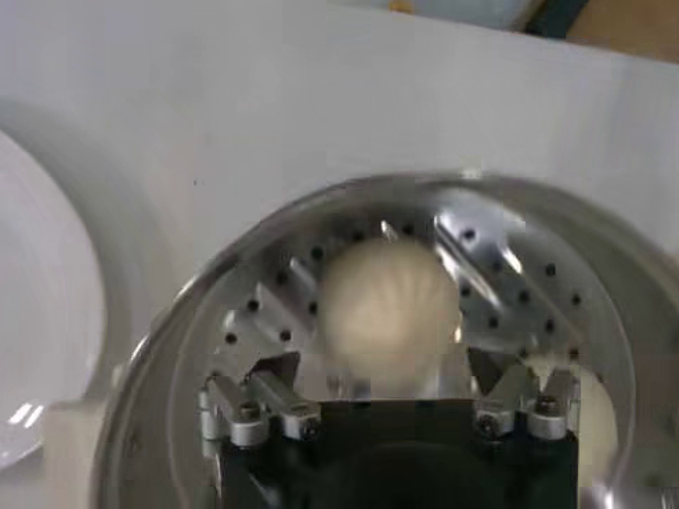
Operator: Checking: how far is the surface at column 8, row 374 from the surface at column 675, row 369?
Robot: 19.5 inches
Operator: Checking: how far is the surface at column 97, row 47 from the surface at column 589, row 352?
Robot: 16.6 inches
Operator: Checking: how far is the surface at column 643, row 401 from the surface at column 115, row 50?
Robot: 17.8 inches
